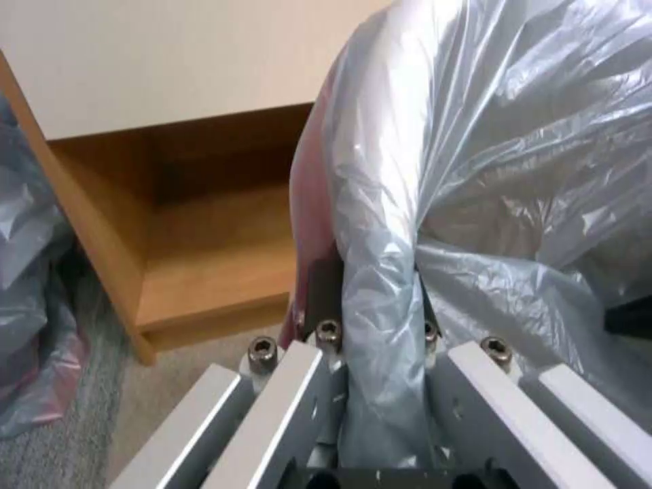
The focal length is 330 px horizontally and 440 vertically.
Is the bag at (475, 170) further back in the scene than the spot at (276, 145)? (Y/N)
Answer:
N
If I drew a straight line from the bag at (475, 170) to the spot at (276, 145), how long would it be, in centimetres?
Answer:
56.2 centimetres
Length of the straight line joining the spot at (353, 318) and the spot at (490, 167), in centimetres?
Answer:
10.6 centimetres
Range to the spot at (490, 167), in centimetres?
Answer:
16.0 centimetres
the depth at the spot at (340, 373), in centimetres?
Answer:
9.6 centimetres
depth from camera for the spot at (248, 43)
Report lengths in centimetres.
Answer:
28.1 centimetres
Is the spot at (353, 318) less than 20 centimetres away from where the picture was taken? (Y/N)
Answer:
Y
